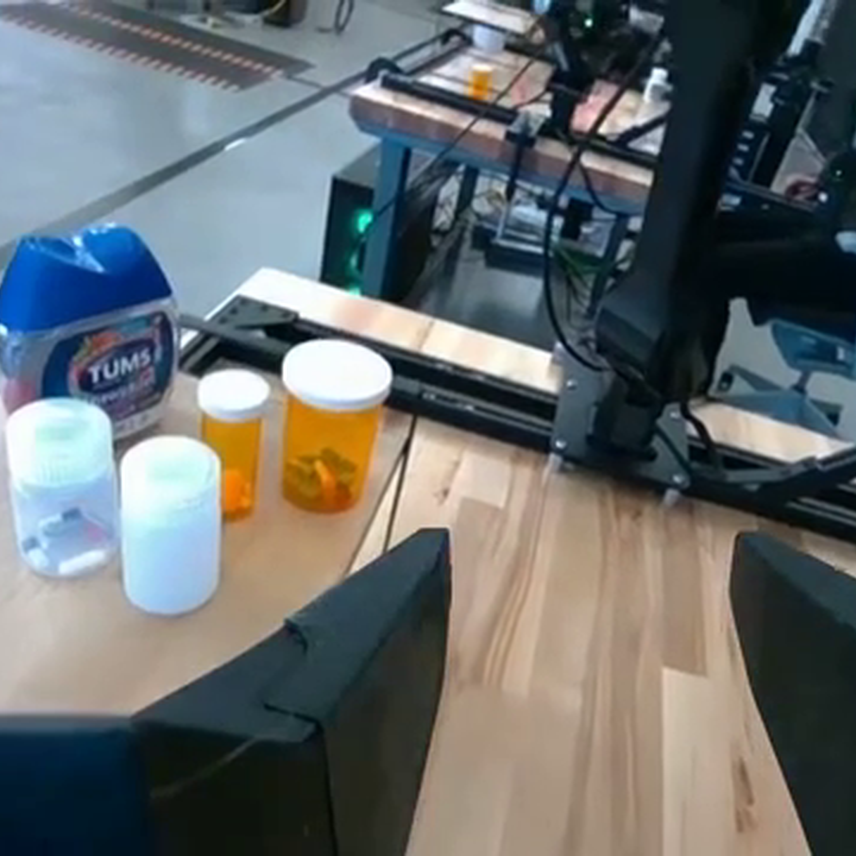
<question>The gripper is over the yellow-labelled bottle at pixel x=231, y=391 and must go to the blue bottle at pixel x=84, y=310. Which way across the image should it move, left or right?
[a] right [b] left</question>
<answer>b</answer>
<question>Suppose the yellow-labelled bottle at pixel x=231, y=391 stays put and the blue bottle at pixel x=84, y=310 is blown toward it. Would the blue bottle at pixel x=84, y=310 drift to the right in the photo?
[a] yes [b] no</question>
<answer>a</answer>
